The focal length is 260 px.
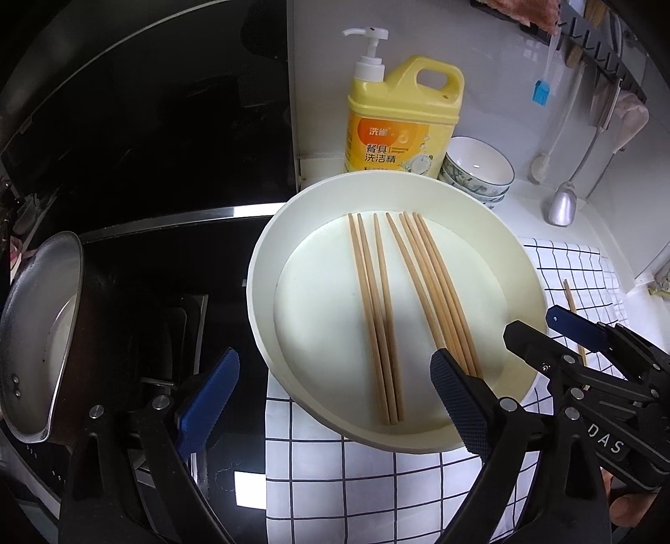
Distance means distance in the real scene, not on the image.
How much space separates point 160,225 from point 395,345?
0.381 metres

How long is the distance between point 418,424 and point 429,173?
1.000ft

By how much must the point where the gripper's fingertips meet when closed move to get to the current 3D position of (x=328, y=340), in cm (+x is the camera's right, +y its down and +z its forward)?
(-0.6, 2.1, 9.9)

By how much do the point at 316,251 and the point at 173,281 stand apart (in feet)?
0.624

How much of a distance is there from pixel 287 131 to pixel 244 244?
5.99 inches

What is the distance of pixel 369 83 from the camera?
213 mm

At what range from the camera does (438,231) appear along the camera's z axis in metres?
0.309

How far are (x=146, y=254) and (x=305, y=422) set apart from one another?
0.321m

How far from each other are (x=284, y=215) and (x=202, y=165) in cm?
15.3

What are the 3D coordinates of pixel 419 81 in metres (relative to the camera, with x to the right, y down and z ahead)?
(0.112, -0.263, 0.252)

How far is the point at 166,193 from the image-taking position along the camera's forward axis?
300 millimetres

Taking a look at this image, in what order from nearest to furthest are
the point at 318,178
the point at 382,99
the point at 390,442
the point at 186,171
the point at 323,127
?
the point at 390,442, the point at 382,99, the point at 186,171, the point at 323,127, the point at 318,178

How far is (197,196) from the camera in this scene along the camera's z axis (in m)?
0.317

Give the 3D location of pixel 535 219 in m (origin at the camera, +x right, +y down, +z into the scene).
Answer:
(0.405, -0.123, 0.393)

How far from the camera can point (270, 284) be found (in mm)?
240

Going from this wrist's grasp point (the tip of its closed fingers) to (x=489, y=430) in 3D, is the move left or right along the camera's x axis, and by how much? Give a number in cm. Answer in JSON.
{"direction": "right", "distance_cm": 4.8}

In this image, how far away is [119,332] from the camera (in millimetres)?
148

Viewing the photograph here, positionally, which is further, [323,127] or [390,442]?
[323,127]

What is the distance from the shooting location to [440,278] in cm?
26.7

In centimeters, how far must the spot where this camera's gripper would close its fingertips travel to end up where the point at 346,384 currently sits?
9.7

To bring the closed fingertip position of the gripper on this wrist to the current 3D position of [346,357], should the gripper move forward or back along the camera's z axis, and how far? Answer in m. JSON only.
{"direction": "forward", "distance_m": 0.091}

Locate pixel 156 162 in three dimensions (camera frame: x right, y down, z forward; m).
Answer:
(-0.237, -0.157, 0.254)

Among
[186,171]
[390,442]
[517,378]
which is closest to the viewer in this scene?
[390,442]

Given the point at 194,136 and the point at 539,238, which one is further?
the point at 539,238

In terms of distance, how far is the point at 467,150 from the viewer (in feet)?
1.072

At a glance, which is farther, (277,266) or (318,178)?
(318,178)

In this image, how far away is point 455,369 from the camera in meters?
0.091
